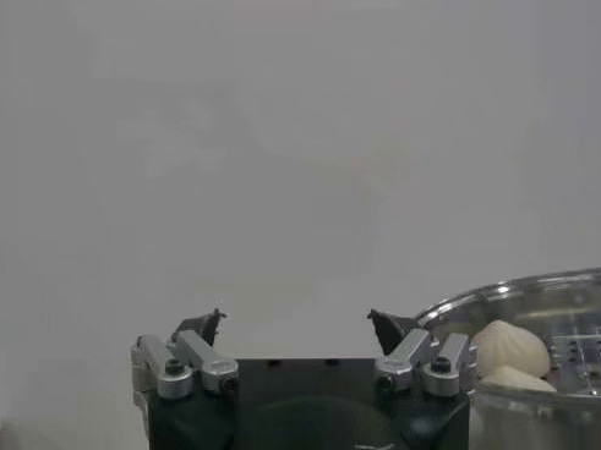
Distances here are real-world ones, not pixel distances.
Question: distance from the spot at pixel column 200, row 248 to the spot at pixel column 38, row 40? Round it.
Answer: Close to 16 inches.

Question: The spot at pixel column 38, row 40 is how far from the camera? Round it.
Answer: The spot at pixel column 38, row 40 sits about 24 inches away.

Question: Compute the depth difference, the spot at pixel column 558, row 130 minus the spot at pixel column 524, row 411. Round it.
Answer: 18 inches behind.

Question: In this picture, how far from the camera is the spot at pixel column 200, row 248? Round it.
Answer: Around 26 inches.

Question: Let me know the depth of the spot at pixel column 211, row 193. Round it.
Answer: That's 26 inches.

